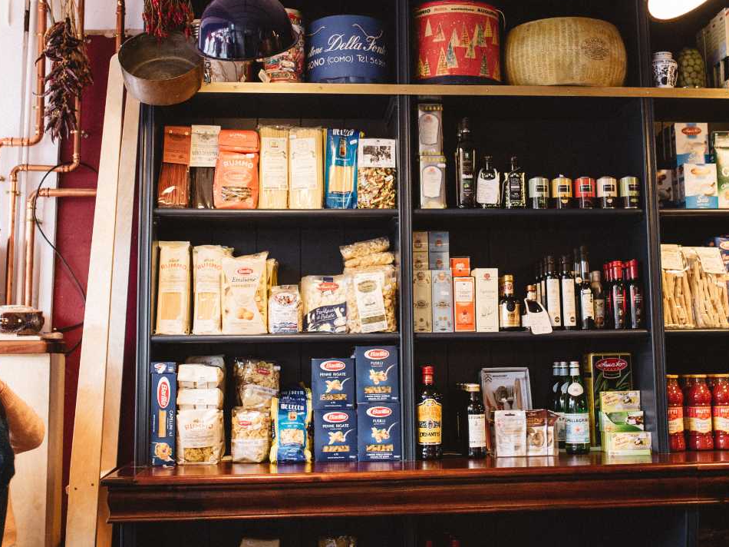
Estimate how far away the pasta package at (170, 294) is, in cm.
326.0
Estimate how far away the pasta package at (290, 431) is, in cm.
322.7
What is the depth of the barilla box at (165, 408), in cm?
316.4
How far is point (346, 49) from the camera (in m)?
3.355
